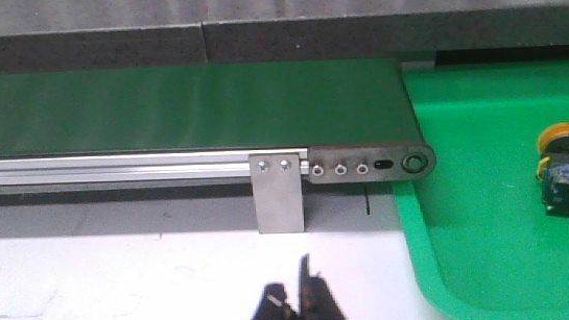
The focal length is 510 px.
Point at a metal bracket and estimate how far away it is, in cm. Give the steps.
Location: (277, 193)
Edge pixels: (253, 195), (302, 191)
Span in the image = √((302 - 253)² + (195 - 191)²) = 49 px
True span ≈ 3.4 cm
Depth = focal length · true span / span in the image = 510 · 3.4 / 49 = 35.4 cm
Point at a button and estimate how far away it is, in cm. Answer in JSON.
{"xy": [568, 169], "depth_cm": 36.3}
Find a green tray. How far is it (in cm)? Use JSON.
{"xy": [477, 274], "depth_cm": 32.5}
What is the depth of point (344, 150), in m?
0.327
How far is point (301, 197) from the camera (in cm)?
35.2
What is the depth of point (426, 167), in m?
0.333
